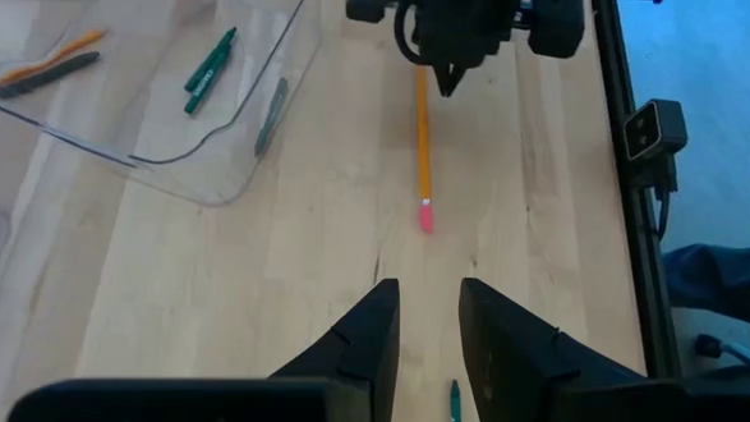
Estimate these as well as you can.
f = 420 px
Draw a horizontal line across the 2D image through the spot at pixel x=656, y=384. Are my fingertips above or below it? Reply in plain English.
The fingertips appear above the spot at pixel x=656, y=384 in the 2D image.
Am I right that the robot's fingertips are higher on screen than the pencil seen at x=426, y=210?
No.
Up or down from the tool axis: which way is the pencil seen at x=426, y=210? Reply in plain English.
In gripper coordinates, the vertical direction toward the pencil seen at x=426, y=210 is down.
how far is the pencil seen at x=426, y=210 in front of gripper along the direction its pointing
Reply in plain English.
To be level with the pencil seen at x=426, y=210, the gripper must still advance 10.8 in.
